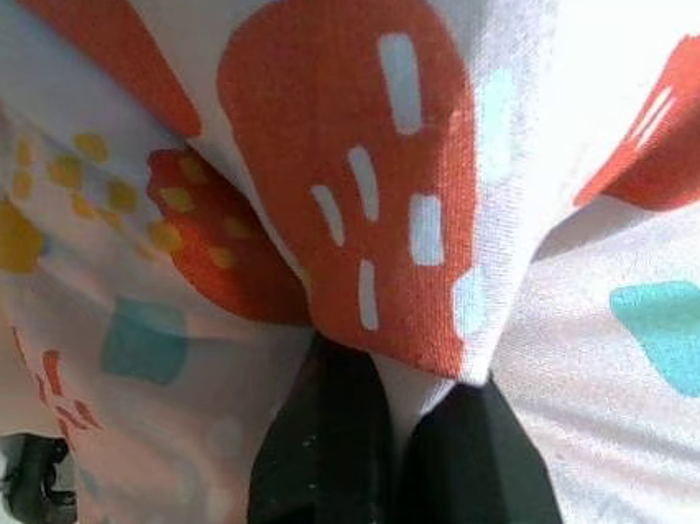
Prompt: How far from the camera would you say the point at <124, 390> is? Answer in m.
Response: 0.114 m

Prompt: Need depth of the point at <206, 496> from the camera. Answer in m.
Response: 0.108 m

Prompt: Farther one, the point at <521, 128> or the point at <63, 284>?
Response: The point at <63, 284>

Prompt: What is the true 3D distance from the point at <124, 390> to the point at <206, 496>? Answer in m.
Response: 0.023 m

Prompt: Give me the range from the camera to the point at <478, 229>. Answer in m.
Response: 0.061 m

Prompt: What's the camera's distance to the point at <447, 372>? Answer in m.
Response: 0.067 m

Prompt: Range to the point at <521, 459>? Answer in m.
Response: 0.069 m

